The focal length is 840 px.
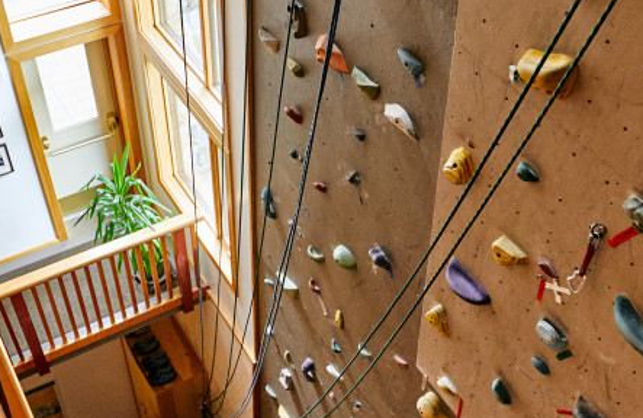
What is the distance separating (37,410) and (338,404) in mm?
4007

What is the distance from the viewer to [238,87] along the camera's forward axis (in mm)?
3714

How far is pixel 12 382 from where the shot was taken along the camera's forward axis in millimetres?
3072

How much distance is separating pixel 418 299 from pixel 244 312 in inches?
86.8

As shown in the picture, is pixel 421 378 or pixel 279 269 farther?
pixel 279 269

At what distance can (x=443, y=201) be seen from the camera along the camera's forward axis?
7.75 feet

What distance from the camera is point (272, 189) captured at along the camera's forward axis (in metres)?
3.64

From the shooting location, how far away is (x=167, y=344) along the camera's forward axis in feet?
22.2

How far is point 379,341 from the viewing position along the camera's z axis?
10.5ft

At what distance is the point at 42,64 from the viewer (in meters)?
5.61

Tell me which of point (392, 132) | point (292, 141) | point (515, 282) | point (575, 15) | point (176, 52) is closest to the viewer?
point (575, 15)

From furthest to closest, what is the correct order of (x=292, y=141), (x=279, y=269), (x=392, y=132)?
(x=279, y=269), (x=292, y=141), (x=392, y=132)

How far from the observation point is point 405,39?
7.70 feet

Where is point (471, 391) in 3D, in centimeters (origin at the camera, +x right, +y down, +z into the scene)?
(46, 56, 260)

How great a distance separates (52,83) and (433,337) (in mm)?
3968

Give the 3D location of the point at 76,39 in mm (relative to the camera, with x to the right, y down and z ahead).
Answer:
(-1598, -1100, 5448)

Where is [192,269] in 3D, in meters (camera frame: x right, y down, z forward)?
(-0.86, 0.40, 5.59)

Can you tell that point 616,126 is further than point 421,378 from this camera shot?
No

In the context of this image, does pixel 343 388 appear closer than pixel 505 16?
No

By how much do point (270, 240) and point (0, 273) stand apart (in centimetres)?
310

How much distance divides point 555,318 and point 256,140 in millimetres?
1854

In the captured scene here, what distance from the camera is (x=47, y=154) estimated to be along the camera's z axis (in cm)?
594

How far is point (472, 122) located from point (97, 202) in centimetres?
402
